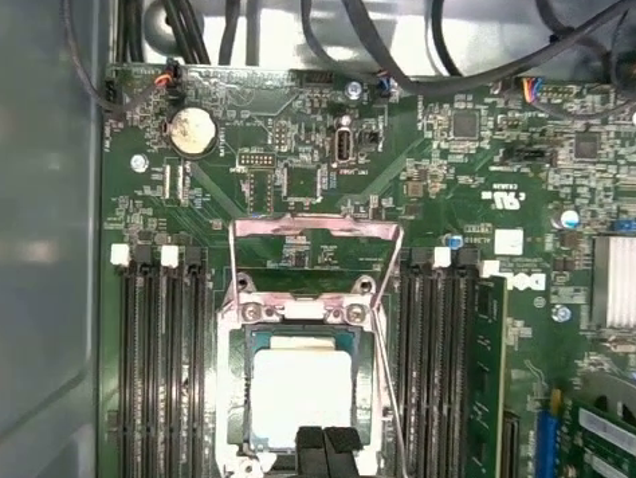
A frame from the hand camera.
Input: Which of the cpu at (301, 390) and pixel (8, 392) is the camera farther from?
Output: That would be the cpu at (301, 390).
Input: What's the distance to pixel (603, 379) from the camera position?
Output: Maybe 0.218m.
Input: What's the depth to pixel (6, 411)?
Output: Looks like 0.154m.
